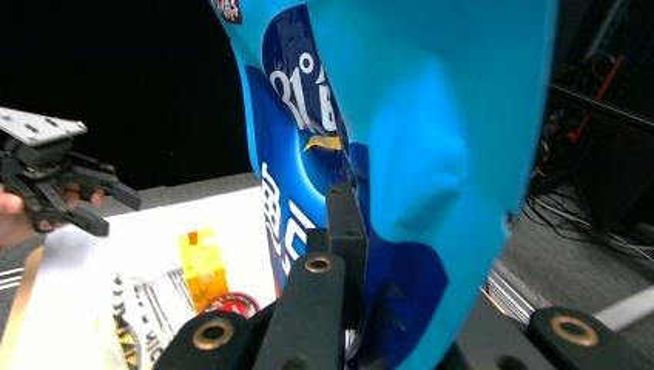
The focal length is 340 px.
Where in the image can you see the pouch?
(417, 154)

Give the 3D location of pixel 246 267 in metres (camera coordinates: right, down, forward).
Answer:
(-0.113, 0.116, 0.471)

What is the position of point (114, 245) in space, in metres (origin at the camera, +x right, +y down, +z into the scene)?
(-0.265, 0.076, 0.418)

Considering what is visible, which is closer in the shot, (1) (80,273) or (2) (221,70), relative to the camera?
(1) (80,273)

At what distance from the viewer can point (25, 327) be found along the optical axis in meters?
0.386

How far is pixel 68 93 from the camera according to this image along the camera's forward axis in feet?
3.418

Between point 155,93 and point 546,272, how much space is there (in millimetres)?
1669

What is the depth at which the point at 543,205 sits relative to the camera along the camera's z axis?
1.731 m

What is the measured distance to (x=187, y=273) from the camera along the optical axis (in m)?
0.334

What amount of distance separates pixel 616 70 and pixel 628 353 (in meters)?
1.993

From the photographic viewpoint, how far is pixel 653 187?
127.2 centimetres

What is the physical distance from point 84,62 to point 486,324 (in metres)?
1.277

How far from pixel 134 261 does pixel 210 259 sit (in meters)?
0.141

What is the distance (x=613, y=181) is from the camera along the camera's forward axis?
1427 millimetres

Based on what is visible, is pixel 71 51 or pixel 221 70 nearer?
pixel 71 51

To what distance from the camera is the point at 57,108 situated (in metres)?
1.057

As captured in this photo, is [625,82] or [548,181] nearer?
[625,82]

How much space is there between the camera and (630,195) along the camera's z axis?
130.4cm
